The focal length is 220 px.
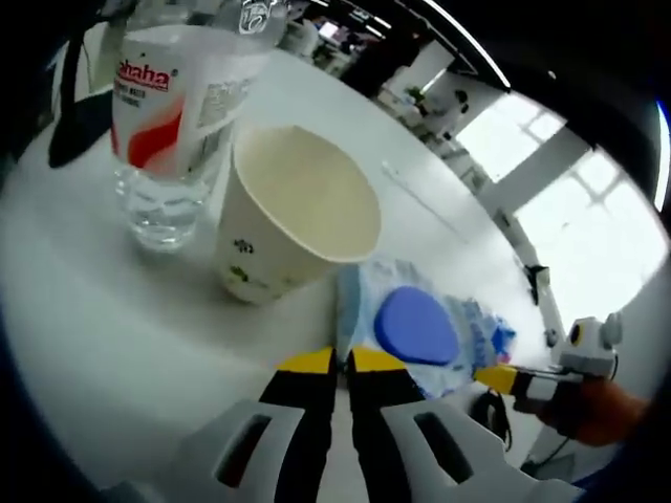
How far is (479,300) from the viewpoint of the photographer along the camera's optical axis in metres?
0.34

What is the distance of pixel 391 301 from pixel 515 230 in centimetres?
300.8

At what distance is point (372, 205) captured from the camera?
0.10 m

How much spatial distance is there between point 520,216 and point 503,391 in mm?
3060

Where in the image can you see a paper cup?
[294, 210]

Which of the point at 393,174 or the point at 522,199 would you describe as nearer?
the point at 393,174

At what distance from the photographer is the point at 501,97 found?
2811mm

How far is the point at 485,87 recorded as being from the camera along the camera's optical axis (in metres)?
3.21

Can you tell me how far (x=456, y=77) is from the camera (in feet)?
13.20

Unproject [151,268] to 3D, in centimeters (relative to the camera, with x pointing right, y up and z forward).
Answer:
(-10.8, -1.0, 9.1)

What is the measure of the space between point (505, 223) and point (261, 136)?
255.4 cm

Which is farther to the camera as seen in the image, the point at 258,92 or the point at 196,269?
the point at 258,92

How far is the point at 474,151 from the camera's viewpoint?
3.28m

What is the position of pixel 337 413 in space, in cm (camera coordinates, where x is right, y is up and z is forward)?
(-0.3, -10.2, 11.3)

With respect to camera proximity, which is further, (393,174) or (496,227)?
(496,227)

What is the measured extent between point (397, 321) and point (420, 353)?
0.04 metres

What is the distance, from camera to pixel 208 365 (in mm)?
88

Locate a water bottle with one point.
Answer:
(168, 115)

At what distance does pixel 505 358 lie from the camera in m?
0.28

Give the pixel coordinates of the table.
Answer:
(94, 346)
